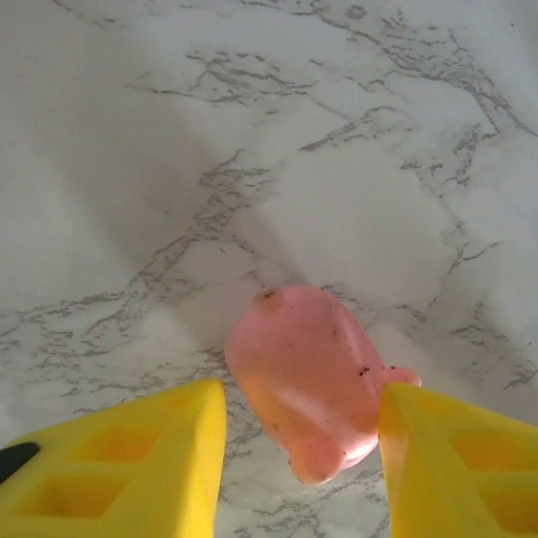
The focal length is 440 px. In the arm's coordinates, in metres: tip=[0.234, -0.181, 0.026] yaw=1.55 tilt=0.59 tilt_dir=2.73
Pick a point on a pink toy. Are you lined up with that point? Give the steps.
Pink toy: at (309, 372)
Where the gripper would land: (304, 403)
Offset right in the picture ≈ -0.001 m
Offset up in the picture ≈ 0.009 m
Picture right, in the arm's axes = (cos(yaw), sin(yaw)) = (cos(1.55), sin(1.55)) = (0.021, 1.000)
Picture up, in the arm's axes = (-sin(yaw), cos(yaw)) = (-1.000, 0.021)
Move = offset right × picture right + offset up × picture up = -0.001 × (0.021, 1.000) + 0.009 × (-1.000, 0.021) = (-0.009, -0.001) m
Target = tip + move = (0.234, -0.181) + (-0.009, -0.001) = (0.225, -0.182) m
Distance to move = √((-0.009)² + (-0.001)²) = 0.009 m
Lined up (within 0.02 m)? 0.009 < 0.02, so yes
